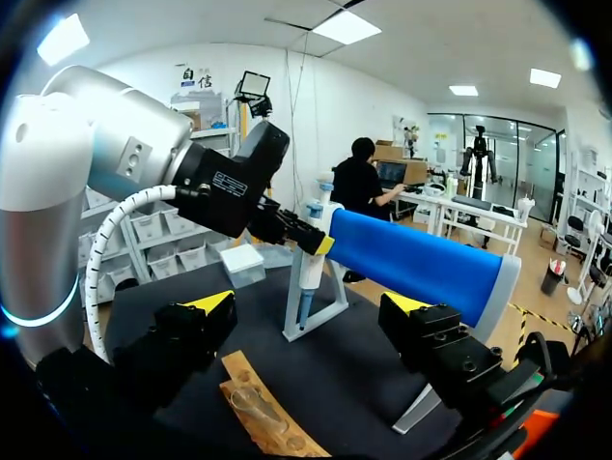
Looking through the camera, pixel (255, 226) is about 0.19 meters away.
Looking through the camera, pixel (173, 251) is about 1.75 meters away.
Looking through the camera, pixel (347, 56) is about 2.20 meters away.
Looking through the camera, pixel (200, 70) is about 1.52 meters away.
